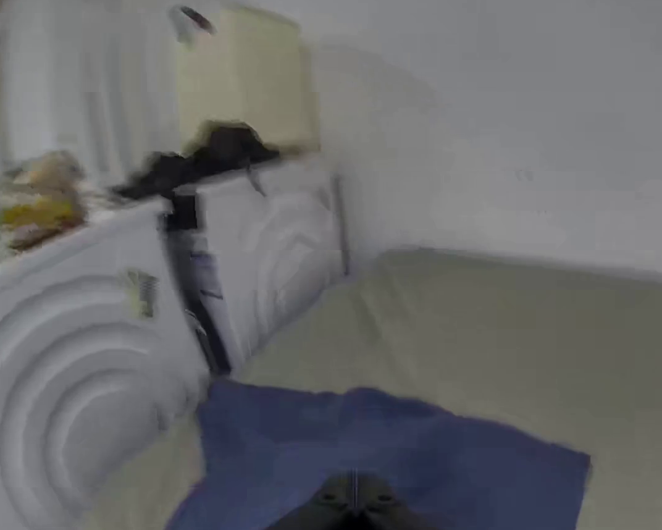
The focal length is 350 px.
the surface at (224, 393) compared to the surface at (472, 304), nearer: the surface at (224, 393)
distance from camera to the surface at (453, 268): 958 mm
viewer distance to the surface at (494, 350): 552 mm
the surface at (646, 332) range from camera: 512 mm
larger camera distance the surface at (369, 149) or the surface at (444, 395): the surface at (369, 149)
